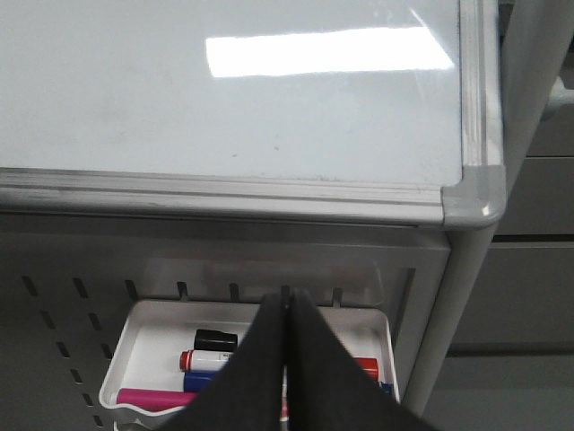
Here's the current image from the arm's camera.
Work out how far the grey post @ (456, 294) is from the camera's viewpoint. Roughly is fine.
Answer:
Approximately 307 millimetres.
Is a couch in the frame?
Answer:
no
